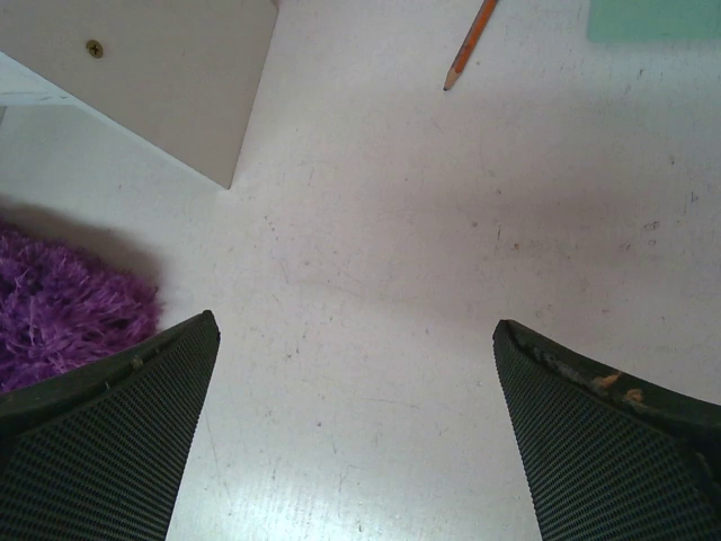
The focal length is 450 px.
Depth estimate for the point at (264, 256), please.
A) 121cm
B) 245cm
C) 60cm
D) 29cm
D) 29cm

I need to know which is nearer the camera, the point at (72, 495) or the point at (548, 343).
A) the point at (72, 495)
B) the point at (548, 343)
A) the point at (72, 495)

Depth reading at the pencil seen at (472, 43)?
A) 13cm
B) 54cm
C) 27cm
D) 110cm
C) 27cm

From where this photo was taken, how far away is the point at (373, 248)?
A) 52cm
B) 27cm
B) 27cm

need distance the pencil seen at (472, 43) to the point at (72, 495)
A) 101cm
B) 54cm
C) 29cm
C) 29cm

Please tell me the depth of the point at (374, 227) as seen from the camera.
A) 27cm
B) 38cm
A) 27cm

